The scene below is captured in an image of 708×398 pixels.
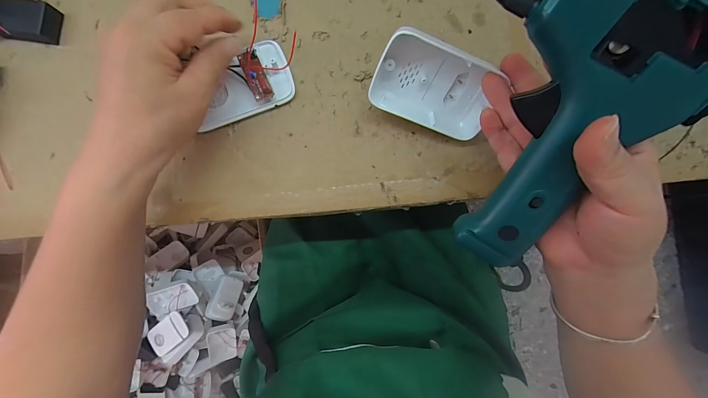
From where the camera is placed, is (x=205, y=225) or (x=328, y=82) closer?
(x=328, y=82)

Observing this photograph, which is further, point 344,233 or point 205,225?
point 205,225

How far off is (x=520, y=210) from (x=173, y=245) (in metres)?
0.77

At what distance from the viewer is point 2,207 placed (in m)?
0.26

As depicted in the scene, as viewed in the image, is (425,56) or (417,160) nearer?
(425,56)

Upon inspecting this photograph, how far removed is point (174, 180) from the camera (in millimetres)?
262

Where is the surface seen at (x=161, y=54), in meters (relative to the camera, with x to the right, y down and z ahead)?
(-0.115, -0.086, 0.179)

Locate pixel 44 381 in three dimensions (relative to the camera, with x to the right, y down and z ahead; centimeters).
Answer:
(-18.9, 11.1, 18.2)

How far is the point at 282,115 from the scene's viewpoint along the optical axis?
26.4cm

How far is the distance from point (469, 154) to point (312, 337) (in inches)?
10.51

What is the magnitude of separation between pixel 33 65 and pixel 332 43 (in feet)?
0.87

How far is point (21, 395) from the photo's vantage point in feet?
0.59

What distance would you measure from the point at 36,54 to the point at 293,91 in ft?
0.76

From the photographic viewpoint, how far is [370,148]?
0.869 feet

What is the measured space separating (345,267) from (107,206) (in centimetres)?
29.8

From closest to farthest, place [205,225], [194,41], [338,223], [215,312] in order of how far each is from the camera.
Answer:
[194,41] < [338,223] < [215,312] < [205,225]

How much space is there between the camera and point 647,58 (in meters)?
0.14

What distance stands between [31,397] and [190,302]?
1.544 ft

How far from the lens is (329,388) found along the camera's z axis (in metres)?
0.22

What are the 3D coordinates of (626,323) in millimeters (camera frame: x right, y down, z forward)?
(178, 81, 195)

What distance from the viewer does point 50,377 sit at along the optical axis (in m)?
0.18

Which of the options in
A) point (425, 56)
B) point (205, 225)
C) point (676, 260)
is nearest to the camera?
point (425, 56)

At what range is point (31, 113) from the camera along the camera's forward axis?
266mm
